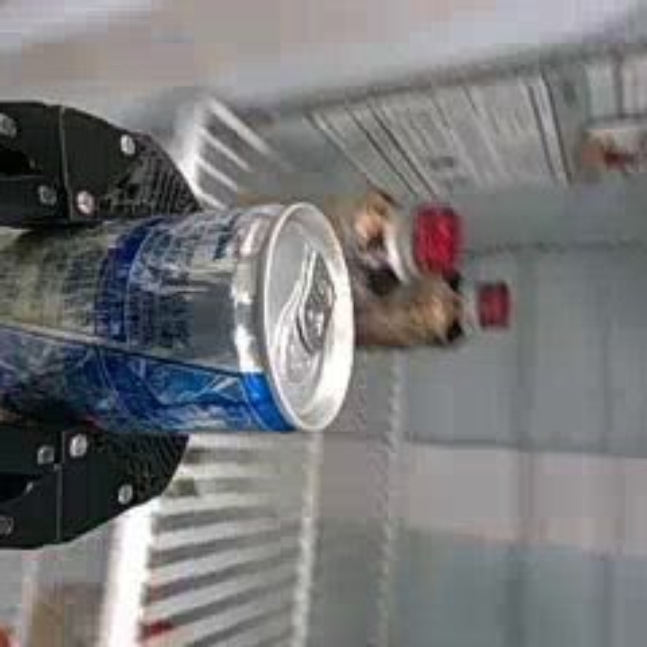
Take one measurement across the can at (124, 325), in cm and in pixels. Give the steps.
Actual span ≈ 4.7 cm
Opposite edges: (122, 222), (126, 429)
Span in the image = √((126 − 122)² + (429 − 222)²) = 207 px
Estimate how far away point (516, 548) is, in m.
0.544
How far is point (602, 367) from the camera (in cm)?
54.6
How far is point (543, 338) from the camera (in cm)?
57.3
